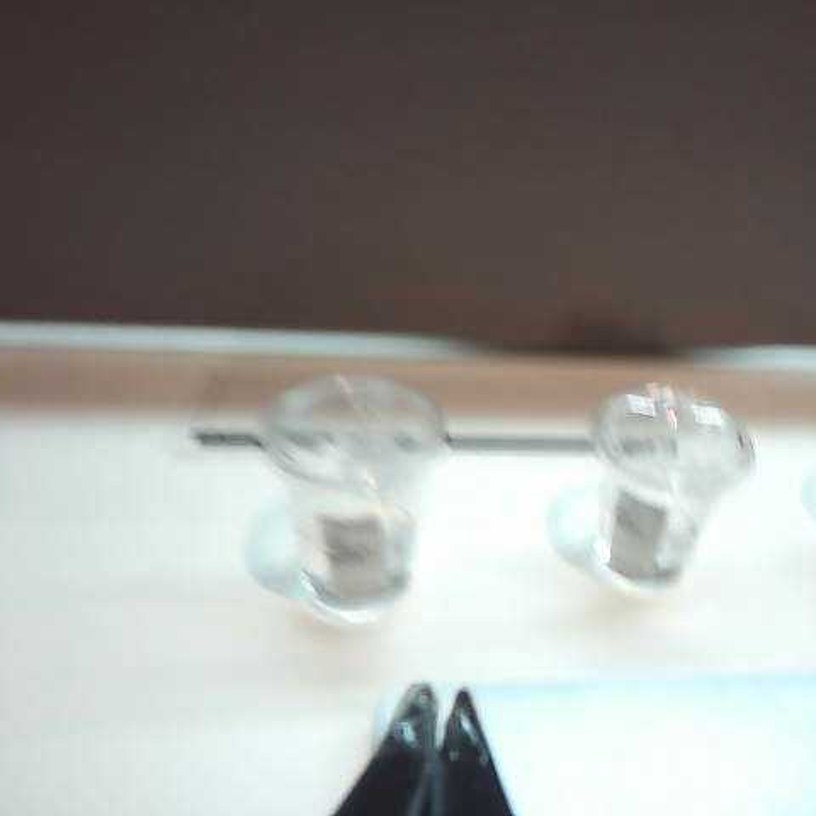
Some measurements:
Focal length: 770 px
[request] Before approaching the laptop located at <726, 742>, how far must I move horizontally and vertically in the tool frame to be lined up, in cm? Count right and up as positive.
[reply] 11.4, -26.0
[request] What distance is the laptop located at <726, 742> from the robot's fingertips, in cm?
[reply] 34.7
